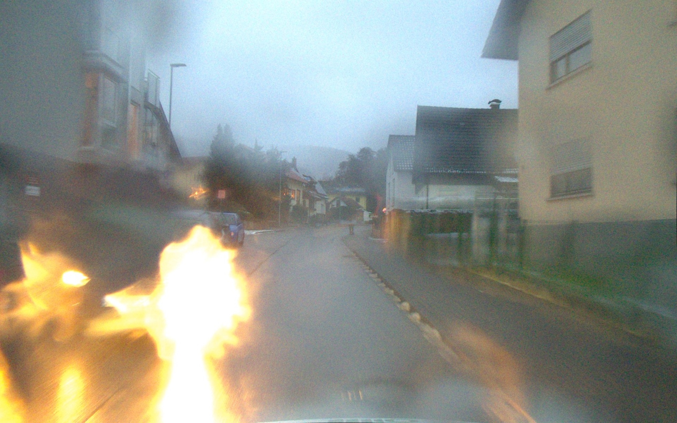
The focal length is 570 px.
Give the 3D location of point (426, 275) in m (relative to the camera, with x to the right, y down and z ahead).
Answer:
(1.86, 1.45, 12.78)

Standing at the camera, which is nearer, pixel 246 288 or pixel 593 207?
pixel 246 288

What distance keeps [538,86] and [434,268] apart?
5659 mm

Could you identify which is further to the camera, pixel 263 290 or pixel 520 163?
pixel 520 163

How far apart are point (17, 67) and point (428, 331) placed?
13.2 m

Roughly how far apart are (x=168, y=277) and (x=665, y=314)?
5.77m

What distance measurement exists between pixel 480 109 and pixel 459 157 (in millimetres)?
5598

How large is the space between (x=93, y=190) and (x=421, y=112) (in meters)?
27.5

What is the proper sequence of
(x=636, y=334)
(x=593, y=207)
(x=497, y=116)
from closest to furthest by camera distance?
(x=636, y=334) < (x=593, y=207) < (x=497, y=116)

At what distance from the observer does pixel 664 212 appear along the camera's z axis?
10.8 meters

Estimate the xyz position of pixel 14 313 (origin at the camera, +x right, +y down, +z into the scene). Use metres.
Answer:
(-4.75, 1.45, 8.21)

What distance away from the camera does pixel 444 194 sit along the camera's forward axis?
1509 inches

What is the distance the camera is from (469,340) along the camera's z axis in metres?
6.43

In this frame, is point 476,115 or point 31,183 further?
point 476,115

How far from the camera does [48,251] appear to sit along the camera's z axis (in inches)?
578

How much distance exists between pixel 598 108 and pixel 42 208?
48.6ft

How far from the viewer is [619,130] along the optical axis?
39.8 ft

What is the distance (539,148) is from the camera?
15.5 metres

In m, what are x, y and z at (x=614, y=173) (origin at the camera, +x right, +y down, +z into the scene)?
(5.81, -0.70, 12.25)

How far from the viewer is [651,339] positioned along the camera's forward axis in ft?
20.9

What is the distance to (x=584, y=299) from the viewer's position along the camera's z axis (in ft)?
26.6

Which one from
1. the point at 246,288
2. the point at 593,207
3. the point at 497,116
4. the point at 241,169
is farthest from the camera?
the point at 241,169

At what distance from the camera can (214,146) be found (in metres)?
58.0
